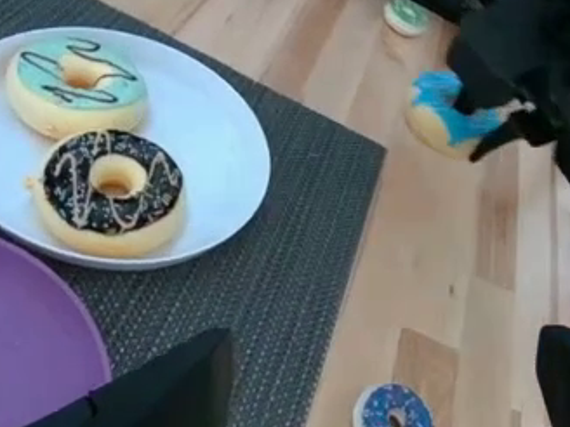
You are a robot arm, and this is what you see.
Which vertical edge of the picture, left or right, is furthest from the small blue sprinkled donut at pixel (391, 419)? -> Left
To approach the small blue sprinkled donut at pixel (391, 419), should a gripper at the image's centre head right or left in the picture? -> Right
If y coordinates were measured upward from the bottom edge of the photo, which of the small blue sprinkled donut at pixel (391, 419) or the small pale donut at pixel (75, 84) would have the smaller y? -> The small blue sprinkled donut
